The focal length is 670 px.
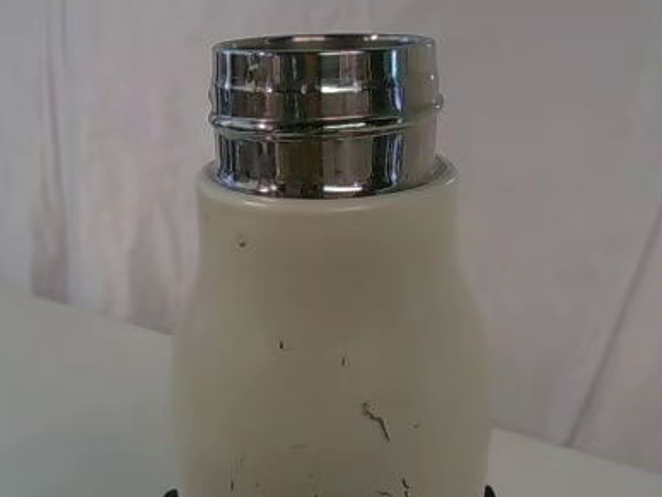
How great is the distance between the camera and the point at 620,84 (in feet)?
1.45

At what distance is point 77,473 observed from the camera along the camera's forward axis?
39.8 centimetres

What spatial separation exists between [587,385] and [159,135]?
41.4 centimetres

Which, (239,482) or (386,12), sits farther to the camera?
(386,12)

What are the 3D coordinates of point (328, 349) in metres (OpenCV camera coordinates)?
(0.000, 0.018, 0.116)

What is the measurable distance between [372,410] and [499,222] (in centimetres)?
39.5

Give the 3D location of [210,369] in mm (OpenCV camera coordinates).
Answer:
(-23, 23, 125)

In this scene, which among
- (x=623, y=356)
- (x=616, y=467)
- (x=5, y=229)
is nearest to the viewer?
(x=616, y=467)

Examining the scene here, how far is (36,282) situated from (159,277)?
6.82 inches

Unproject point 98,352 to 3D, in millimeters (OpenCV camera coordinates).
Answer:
(-193, 86, 546)

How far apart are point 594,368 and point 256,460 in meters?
0.42

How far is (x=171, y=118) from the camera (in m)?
0.60

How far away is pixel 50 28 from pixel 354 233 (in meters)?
0.61

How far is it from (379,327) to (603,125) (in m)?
0.39

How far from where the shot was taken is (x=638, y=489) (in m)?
0.43

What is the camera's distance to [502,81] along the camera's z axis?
47.2cm

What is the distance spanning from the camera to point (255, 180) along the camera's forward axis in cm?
11.4

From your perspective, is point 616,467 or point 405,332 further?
point 616,467

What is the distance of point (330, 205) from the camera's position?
11.1cm

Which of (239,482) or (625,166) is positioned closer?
(239,482)

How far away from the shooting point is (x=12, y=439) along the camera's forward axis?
0.43m

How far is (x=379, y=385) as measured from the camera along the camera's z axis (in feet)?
0.39

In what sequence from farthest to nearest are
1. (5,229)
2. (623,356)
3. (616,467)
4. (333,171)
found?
(5,229)
(623,356)
(616,467)
(333,171)
